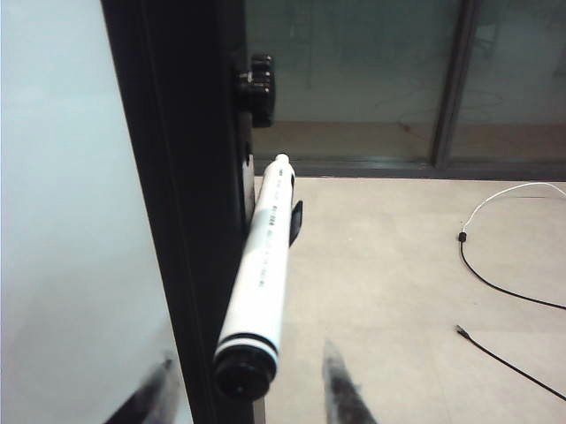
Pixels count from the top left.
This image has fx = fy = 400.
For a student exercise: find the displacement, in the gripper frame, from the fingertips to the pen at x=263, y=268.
0.1 cm to the right, 0.4 cm up, 3.1 cm forward.
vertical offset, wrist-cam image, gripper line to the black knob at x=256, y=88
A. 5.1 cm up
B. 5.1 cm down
A. 5.1 cm up
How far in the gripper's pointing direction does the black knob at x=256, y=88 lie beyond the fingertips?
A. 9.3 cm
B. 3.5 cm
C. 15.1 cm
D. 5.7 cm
D. 5.7 cm
